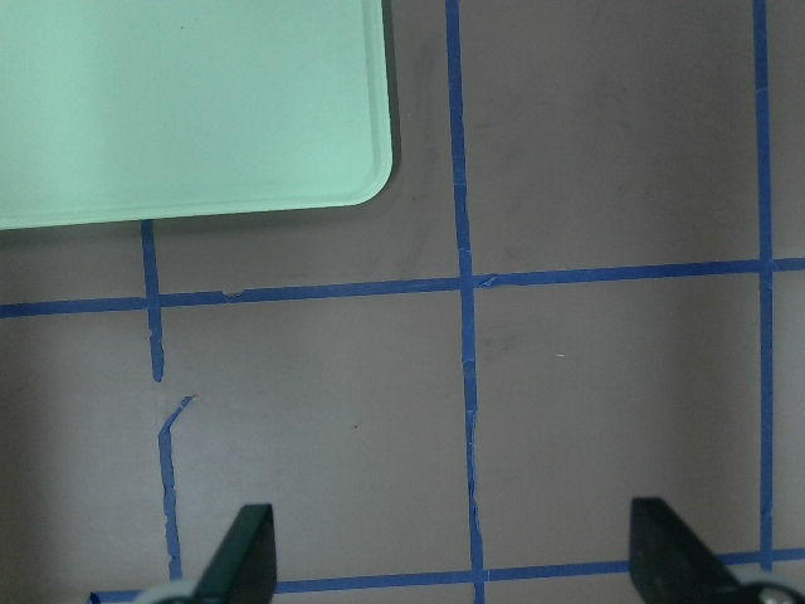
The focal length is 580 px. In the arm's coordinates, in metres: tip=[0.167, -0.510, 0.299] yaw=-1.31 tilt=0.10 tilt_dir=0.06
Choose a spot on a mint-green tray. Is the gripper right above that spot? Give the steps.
Mint-green tray: pixel (146, 107)
Spot straight below the gripper: (416, 374)
Gap right in the picture ≈ -0.200 m
Gap up in the picture ≈ 0.209 m
Picture right, in the arm's axes = (cos(yaw), sin(yaw)) = (cos(-1.31), sin(-1.31)) = (0.258, -0.966)
Picture up, in the arm's axes = (-sin(yaw), cos(yaw)) = (0.966, 0.258)
Move = gap right · picture right + gap up · picture up = -0.200 · (0.258, -0.966) + 0.209 · (0.966, 0.258) = (0.150, 0.247) m
Target = tip + move = (0.167, -0.510) + (0.150, 0.247) = (0.317, -0.263) m
Distance to move = √(0.150² + 0.247²) = 0.289 m
Lined up (within 0.02 m)? 0.289 ≥ 0.02, so no
